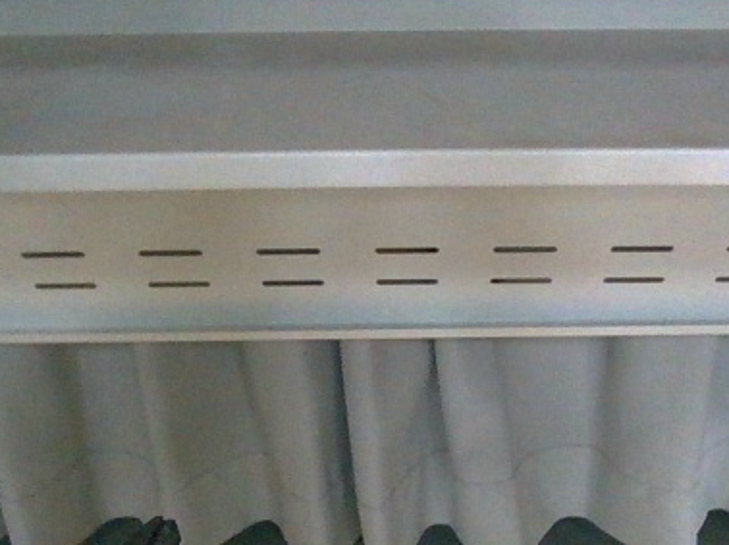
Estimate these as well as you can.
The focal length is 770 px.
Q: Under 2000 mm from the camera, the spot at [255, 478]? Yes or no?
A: yes
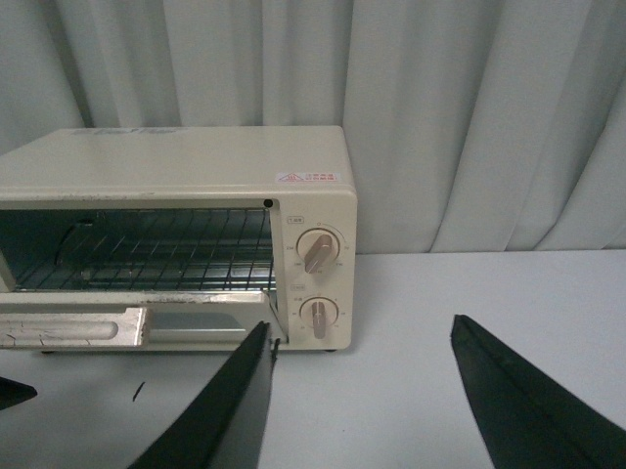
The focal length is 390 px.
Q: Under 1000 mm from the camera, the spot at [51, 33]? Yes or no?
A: yes
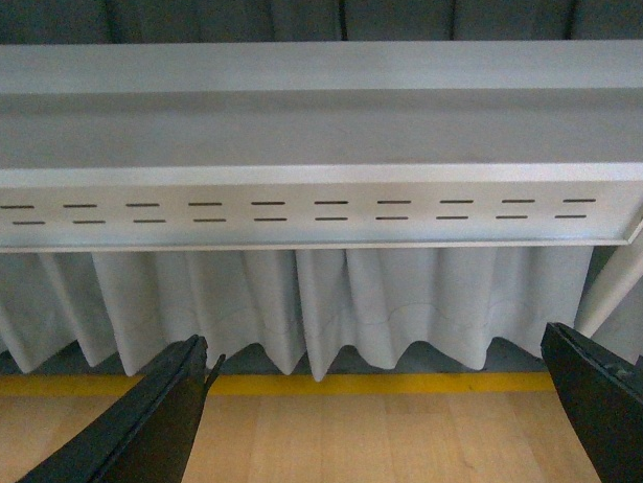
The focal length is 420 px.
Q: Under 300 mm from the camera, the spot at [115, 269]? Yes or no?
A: no
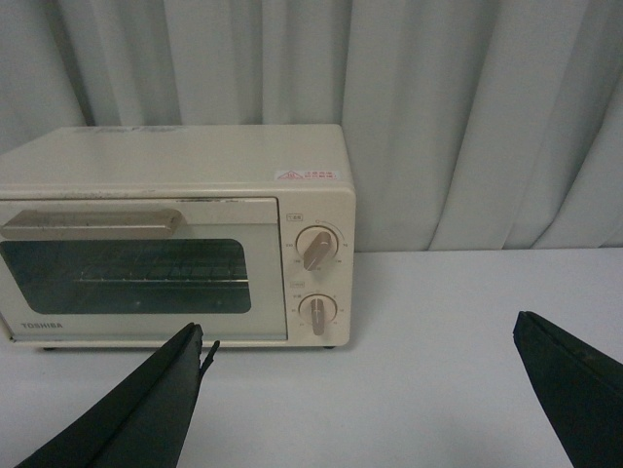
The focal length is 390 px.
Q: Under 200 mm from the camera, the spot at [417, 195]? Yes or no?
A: no
